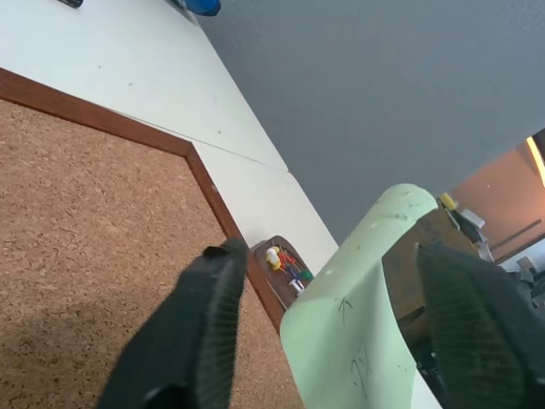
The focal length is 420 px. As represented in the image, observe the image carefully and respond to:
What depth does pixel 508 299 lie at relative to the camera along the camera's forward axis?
6.9 centimetres

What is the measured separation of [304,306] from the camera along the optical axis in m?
0.10

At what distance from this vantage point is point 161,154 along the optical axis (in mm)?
271

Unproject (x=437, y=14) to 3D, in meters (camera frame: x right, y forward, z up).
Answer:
(0.276, 0.677, 0.319)

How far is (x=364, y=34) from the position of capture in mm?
711

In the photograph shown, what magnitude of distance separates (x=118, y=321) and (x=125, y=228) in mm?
51

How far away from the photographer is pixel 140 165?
0.24 m

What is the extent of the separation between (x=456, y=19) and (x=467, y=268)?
72.5 centimetres

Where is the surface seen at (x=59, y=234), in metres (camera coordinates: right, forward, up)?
(-0.080, 0.159, -0.012)

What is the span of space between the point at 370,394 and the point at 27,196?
5.51 inches

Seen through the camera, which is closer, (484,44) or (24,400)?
(24,400)

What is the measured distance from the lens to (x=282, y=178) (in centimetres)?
56.0

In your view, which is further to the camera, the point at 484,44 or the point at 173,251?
the point at 484,44

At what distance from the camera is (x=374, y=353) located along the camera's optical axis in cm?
11.6

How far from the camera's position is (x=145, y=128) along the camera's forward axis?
10.64 inches

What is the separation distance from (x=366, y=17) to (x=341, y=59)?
0.08 meters

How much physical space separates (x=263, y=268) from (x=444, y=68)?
570 millimetres

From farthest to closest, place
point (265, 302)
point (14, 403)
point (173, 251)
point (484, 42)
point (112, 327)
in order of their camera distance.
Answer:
point (484, 42), point (265, 302), point (173, 251), point (112, 327), point (14, 403)

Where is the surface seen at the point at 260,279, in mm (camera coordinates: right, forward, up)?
(-8, 278, -51)

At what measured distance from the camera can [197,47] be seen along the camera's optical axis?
588 mm

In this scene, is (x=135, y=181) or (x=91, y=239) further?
(x=135, y=181)

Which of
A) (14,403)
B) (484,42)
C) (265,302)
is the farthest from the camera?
(484,42)

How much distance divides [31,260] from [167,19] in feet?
1.58
